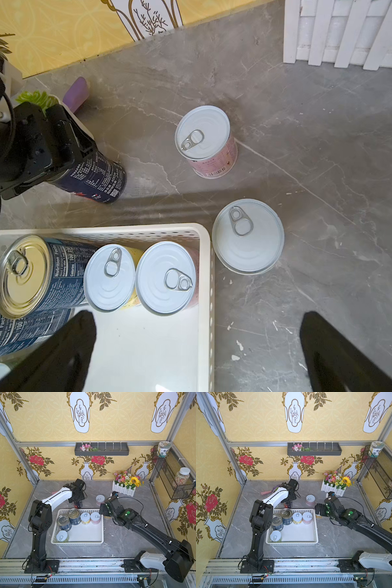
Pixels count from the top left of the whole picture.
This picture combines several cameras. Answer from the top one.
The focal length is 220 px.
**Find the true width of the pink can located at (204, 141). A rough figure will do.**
Around 7 centimeters across.

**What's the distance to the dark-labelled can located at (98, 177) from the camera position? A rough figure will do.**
Its depth is about 31 centimeters.

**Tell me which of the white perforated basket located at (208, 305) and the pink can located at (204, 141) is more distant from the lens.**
The pink can is farther.

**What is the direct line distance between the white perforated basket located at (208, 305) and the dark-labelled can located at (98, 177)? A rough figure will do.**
roughly 22 centimeters

